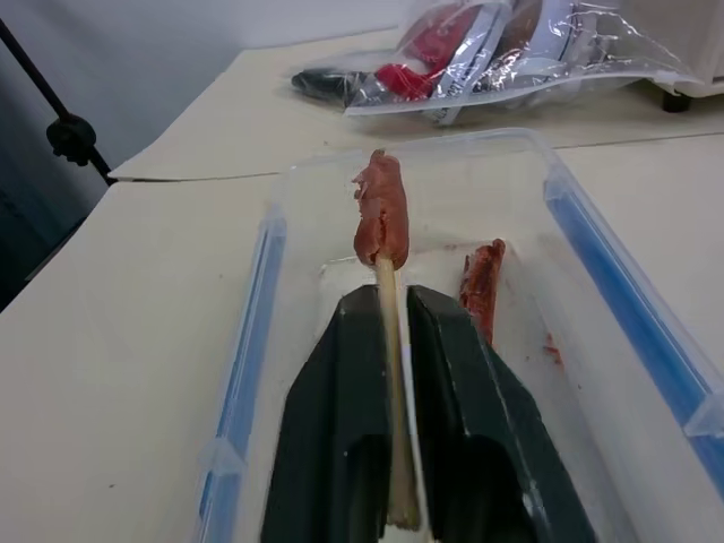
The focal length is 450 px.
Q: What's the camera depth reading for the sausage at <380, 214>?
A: Approximately 12.5 cm
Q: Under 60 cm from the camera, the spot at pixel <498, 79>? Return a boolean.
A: True
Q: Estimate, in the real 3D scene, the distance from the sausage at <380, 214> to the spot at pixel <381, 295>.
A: Approximately 3.4 cm
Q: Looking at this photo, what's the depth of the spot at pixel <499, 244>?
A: Approximately 22.7 cm
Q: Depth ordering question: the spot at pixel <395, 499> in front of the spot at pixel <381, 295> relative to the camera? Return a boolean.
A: True
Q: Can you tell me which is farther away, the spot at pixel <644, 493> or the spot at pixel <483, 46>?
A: The spot at pixel <483, 46>
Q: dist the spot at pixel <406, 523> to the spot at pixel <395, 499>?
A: Approximately 0.4 cm
